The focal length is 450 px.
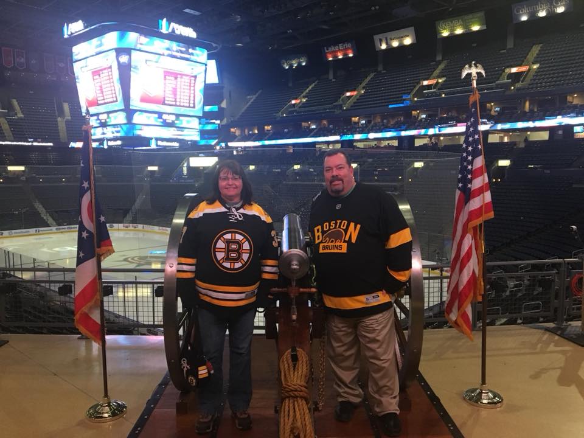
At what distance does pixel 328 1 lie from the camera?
1908cm

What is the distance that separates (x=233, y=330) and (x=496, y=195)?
15.8m

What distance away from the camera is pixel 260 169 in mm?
6902

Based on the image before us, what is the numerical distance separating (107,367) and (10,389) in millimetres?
731

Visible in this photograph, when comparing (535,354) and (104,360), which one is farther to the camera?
(535,354)

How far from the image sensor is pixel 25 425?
3.02 meters

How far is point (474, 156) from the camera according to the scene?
3396mm

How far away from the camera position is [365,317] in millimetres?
2707

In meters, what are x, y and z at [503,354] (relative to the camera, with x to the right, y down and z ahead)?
(1.97, 1.26, 4.19)

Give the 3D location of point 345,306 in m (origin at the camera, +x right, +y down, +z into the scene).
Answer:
(0.32, 0.53, 2.70)

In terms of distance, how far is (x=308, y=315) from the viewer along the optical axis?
8.33ft

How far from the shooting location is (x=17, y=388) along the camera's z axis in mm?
3564

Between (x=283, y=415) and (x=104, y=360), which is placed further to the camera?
(x=104, y=360)

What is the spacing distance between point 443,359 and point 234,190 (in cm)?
265

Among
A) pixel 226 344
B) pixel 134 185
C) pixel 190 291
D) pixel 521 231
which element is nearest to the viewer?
pixel 190 291

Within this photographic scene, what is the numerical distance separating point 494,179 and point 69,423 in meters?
18.7

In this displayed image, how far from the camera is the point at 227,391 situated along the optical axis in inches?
117

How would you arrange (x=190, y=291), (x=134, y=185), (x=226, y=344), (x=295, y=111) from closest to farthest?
(x=190, y=291) → (x=226, y=344) → (x=134, y=185) → (x=295, y=111)

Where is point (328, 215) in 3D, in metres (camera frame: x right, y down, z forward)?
(0.22, -0.02, 2.76)

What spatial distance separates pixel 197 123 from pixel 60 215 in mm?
8682

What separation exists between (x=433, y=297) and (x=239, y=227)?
12.2 feet

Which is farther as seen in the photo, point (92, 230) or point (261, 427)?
point (92, 230)

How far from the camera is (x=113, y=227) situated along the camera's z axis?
864cm
